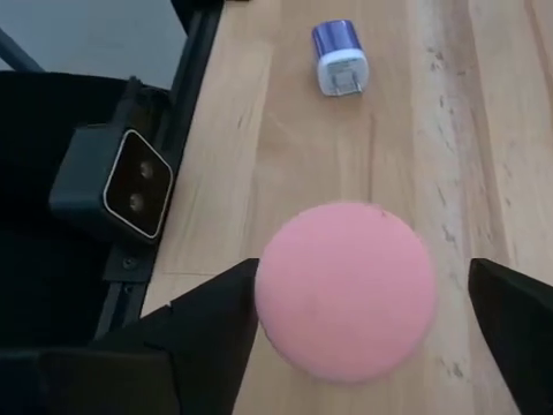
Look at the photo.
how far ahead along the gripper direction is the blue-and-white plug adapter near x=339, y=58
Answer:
0.14 m
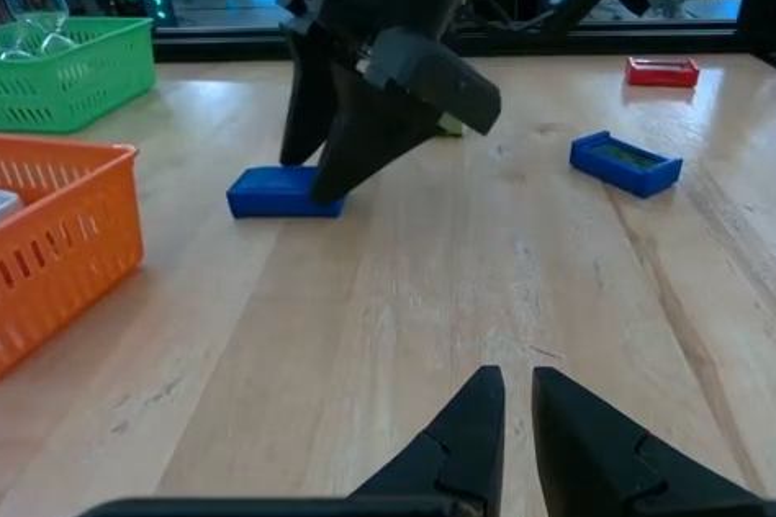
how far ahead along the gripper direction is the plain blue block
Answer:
0.20 m
